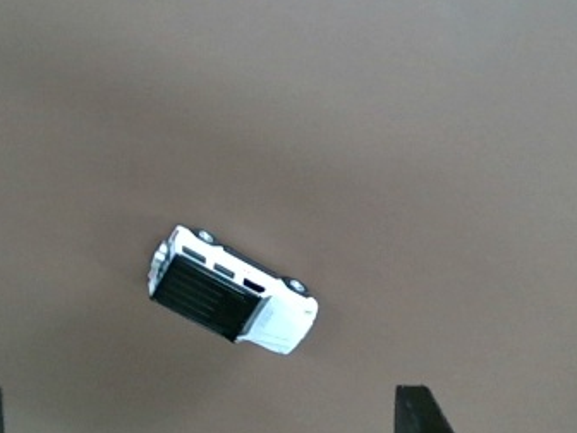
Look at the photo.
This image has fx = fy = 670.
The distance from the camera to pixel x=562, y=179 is 51.6 cm.
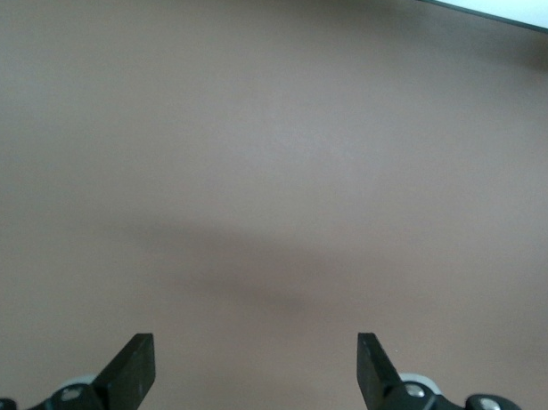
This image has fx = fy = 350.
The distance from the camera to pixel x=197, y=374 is 54.8 cm.
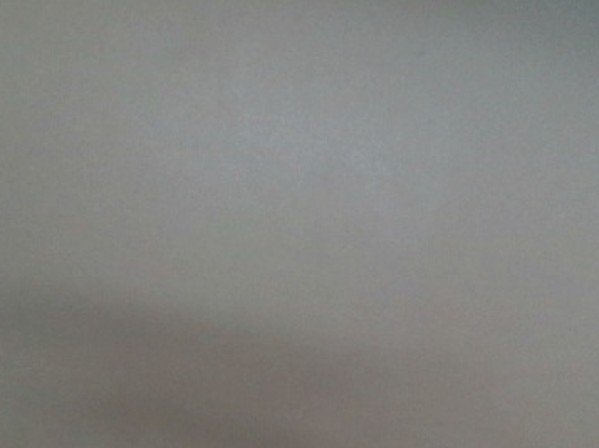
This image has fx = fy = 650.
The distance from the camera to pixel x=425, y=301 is 54.3 cm.
